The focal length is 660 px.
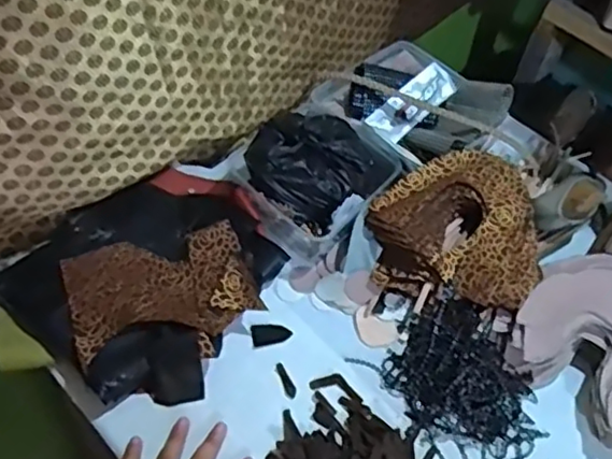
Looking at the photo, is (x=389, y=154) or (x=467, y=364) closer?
(x=467, y=364)

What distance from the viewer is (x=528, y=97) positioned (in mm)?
1199

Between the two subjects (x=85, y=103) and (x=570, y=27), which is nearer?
(x=85, y=103)

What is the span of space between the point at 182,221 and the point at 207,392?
209mm

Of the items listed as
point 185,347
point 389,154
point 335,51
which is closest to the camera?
point 185,347

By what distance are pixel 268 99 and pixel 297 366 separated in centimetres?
37.5

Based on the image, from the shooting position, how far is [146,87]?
2.311 feet

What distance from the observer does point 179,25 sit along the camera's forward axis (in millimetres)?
683

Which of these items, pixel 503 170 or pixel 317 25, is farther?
pixel 317 25

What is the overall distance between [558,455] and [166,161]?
551 millimetres

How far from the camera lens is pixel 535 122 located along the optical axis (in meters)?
1.213

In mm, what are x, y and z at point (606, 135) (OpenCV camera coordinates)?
(462, -144, 999)

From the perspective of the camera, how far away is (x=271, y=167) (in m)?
0.737

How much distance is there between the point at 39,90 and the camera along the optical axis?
0.612m

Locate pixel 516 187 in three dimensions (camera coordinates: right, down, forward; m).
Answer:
(0.246, -0.049, 0.762)

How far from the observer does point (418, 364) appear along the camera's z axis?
0.685 meters

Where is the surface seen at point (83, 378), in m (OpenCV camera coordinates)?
(-0.218, 0.146, 0.653)

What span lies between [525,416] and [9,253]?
0.609 meters

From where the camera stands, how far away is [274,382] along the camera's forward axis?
68.7 cm

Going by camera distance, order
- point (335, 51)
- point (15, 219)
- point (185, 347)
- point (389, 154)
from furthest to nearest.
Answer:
1. point (335, 51)
2. point (389, 154)
3. point (15, 219)
4. point (185, 347)

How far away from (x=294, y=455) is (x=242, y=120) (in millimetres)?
440

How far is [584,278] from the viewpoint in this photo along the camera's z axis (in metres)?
0.714

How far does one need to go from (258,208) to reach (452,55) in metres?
0.716
